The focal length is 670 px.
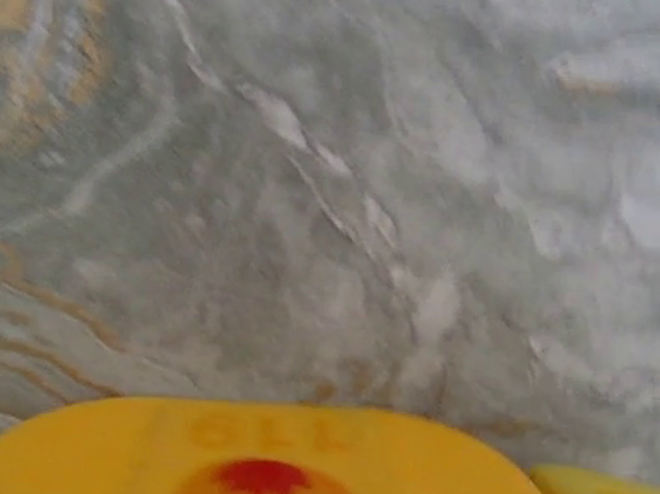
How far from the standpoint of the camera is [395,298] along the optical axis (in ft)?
0.295

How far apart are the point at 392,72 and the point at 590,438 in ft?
0.189

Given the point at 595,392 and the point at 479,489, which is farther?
the point at 595,392

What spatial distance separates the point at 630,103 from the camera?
8.7 centimetres

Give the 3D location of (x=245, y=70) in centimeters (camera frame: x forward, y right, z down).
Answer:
(8.2, -1.1, -2.2)

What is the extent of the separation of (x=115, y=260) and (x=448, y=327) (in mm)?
45

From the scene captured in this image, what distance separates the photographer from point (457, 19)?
3.27 inches

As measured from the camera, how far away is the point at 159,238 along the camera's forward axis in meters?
0.085

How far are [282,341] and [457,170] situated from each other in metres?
0.032

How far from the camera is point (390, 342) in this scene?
0.299 ft

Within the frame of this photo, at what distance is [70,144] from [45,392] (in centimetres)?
3.4

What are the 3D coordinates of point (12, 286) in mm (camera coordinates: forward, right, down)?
(84, -42, 5)

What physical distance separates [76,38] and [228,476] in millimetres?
55

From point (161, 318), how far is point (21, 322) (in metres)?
0.019

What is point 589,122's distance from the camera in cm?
8.7

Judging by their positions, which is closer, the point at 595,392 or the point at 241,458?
the point at 241,458

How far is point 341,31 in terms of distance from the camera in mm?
82

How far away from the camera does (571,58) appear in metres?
0.086

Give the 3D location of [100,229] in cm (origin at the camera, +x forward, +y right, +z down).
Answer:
(8.4, -3.0, -0.2)

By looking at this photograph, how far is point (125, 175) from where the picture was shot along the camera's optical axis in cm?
8.3
